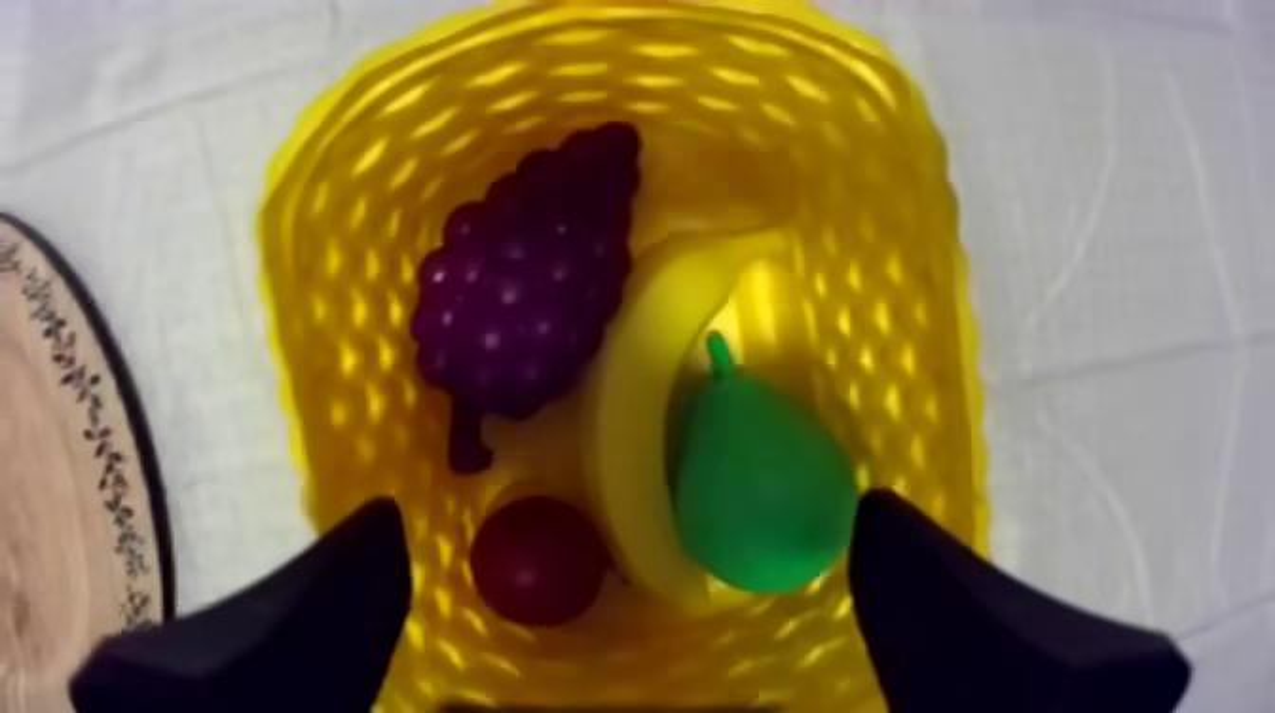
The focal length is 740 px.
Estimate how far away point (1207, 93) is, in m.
0.289
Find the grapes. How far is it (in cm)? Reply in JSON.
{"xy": [520, 285], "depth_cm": 22.4}
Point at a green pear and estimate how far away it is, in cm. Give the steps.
Position in the image: (759, 475)
Edges: (680, 424), (838, 560)
Apparent size = √((838 - 680)² + (560 - 424)²) = 208 px
Physical size ≈ 7.1 cm
Distance = focal length · physical size / apparent size = 740 · 7.1 / 208 = 25.3 cm
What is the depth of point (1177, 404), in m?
0.297
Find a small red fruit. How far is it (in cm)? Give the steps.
Position in the image: (537, 558)
Edges: (482, 524), (594, 598)
Apparent size = √((594 - 482)² + (598 - 524)²) = 134 px
Physical size ≈ 4.5 cm
Distance = focal length · physical size / apparent size = 740 · 4.5 / 134 = 24.9 cm
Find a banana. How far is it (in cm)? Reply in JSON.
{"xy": [636, 408], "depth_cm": 24.4}
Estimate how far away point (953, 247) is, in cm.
17.9
